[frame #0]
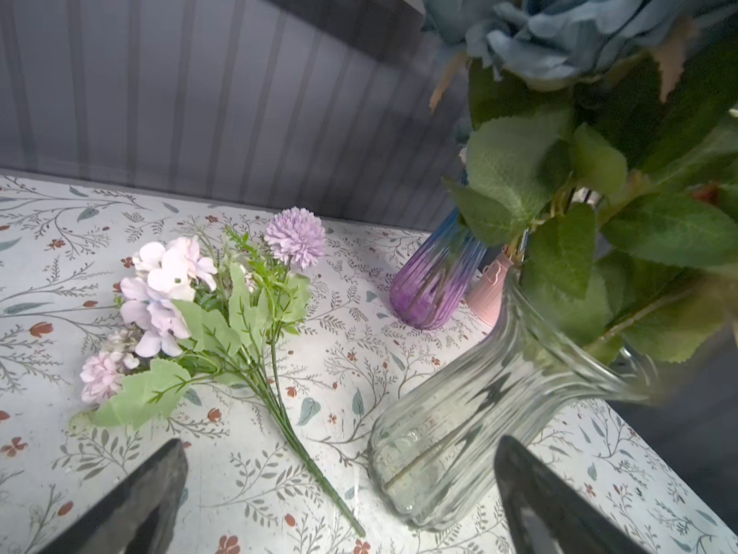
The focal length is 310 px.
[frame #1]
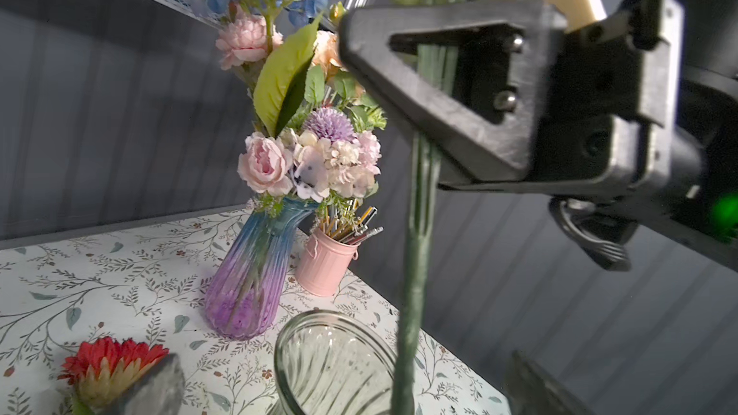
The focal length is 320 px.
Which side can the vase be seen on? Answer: Left.
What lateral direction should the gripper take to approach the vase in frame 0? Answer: Right.
